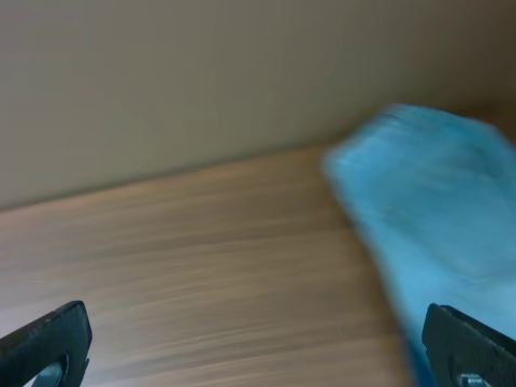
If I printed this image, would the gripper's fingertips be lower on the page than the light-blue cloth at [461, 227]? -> yes
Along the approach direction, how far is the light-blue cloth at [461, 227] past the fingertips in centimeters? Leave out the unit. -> 23.2
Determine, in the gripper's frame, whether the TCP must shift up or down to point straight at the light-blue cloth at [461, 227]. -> down
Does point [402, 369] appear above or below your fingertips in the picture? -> below
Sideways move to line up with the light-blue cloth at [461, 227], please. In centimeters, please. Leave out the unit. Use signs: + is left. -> -19.7
